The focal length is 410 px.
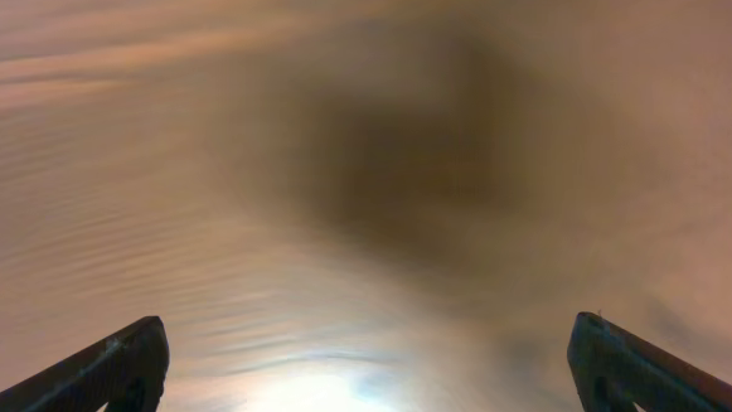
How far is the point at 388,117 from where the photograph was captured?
0.695ft

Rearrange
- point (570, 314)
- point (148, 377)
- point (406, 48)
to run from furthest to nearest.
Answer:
1. point (406, 48)
2. point (570, 314)
3. point (148, 377)

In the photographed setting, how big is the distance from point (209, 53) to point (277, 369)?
17.2cm

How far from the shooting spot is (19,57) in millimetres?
232

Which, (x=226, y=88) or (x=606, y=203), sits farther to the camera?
(x=226, y=88)

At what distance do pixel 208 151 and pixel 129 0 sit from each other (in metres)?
0.107

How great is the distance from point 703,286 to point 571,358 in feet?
0.469

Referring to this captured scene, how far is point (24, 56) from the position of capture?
23.2 cm

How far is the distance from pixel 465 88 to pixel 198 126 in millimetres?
143

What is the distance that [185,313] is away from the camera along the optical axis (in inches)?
8.06

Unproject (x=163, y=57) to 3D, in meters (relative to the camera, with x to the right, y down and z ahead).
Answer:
(-0.114, -0.084, 0.226)

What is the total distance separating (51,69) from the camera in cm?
23.0

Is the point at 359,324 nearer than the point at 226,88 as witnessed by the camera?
Yes

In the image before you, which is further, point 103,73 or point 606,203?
point 103,73

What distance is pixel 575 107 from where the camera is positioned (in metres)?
0.206

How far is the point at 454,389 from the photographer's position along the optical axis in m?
0.191

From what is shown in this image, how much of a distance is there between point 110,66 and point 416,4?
0.575 ft

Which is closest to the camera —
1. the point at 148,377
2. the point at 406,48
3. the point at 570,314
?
the point at 148,377

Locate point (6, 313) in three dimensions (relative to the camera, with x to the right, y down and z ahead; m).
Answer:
(-0.187, 0.056, 0.211)

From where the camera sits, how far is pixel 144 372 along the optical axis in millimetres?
87

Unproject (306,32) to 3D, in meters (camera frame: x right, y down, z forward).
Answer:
(-0.032, -0.096, 0.222)

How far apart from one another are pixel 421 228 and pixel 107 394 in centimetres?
15.0

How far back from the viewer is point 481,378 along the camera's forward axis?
19.1cm
